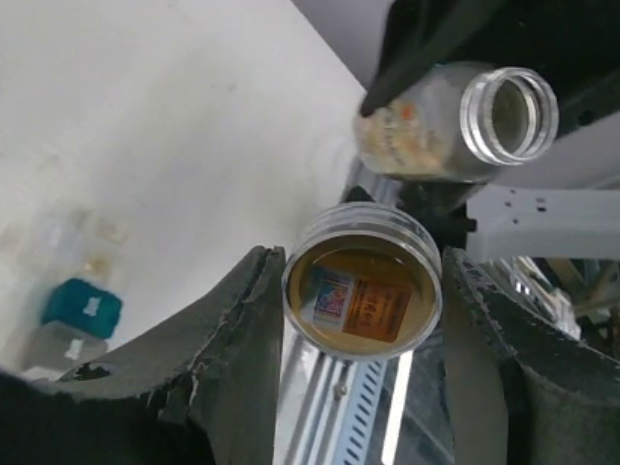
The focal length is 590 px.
Along the viewing direction, how far away is pixel 276,148?
59.5 cm
Please give distance of pixel 227,348 from pixel 613,208.
49.1 cm
Along the viewing direction, how far away is pixel 232,139?
55.5 cm
What's the camera's distance to pixel 247,32?
62.2 cm
Estimate how far from the lens pixel 227,348 is.
8.5 cm
Which is closer to the camera if you compare pixel 437,461 and pixel 613,208?
Pixel 613,208
